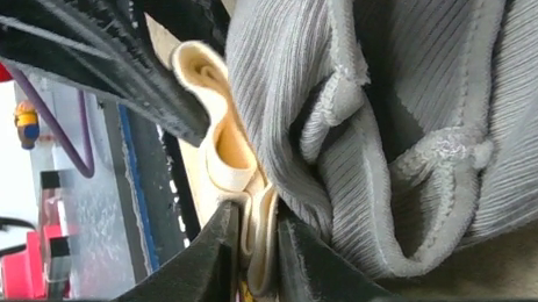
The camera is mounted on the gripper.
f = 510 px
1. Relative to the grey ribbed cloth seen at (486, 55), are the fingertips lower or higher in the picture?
lower
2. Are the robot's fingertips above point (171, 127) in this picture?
nope
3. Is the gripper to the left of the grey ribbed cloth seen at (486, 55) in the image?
yep
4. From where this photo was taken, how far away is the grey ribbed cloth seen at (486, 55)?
about 89 millimeters
